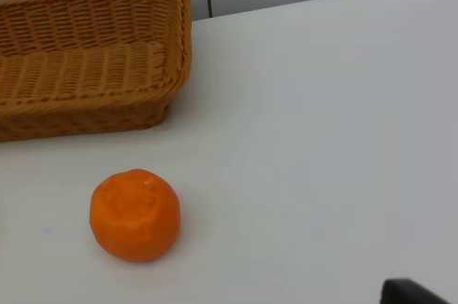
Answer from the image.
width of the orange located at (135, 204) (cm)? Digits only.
6.9

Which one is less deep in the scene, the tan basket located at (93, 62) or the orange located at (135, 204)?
orange

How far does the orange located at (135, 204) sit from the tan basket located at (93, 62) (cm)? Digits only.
27.3

